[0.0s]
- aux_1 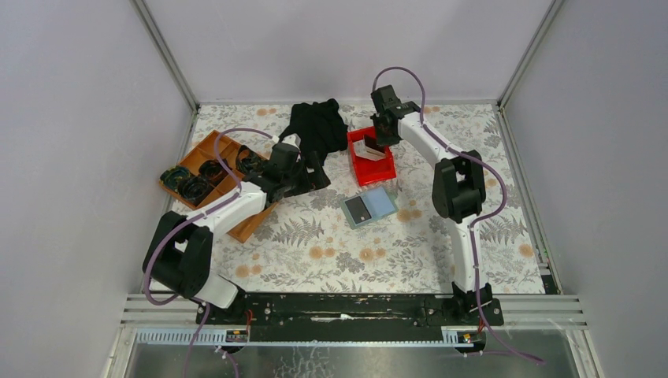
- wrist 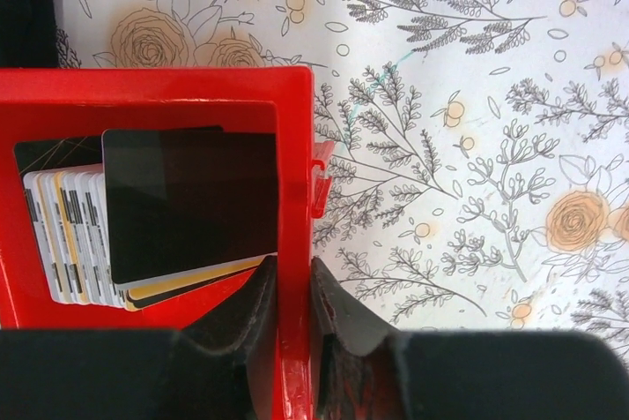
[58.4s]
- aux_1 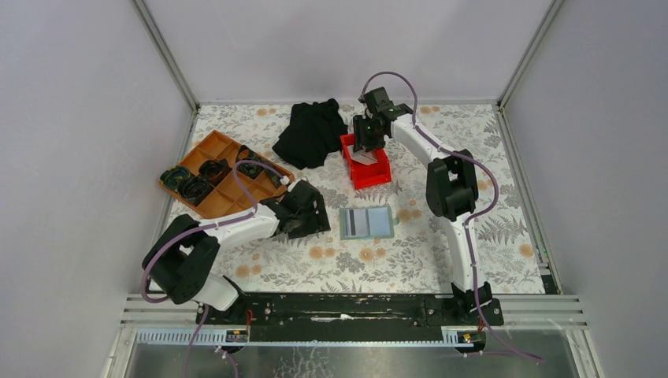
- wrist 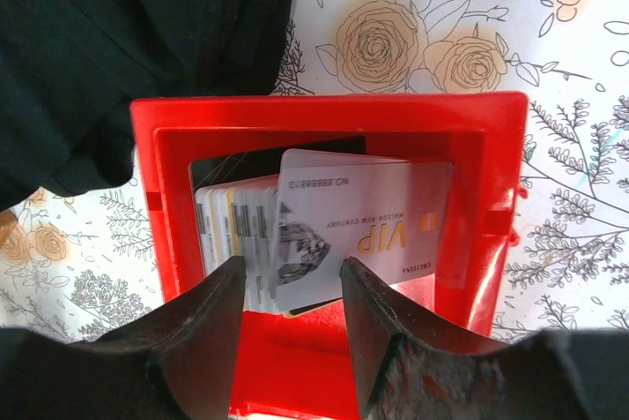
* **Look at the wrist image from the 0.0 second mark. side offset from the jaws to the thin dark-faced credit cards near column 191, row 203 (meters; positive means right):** -0.036
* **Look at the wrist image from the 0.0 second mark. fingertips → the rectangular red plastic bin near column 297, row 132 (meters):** 0.058
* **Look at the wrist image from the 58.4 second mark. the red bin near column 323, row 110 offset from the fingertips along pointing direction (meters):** 0.013
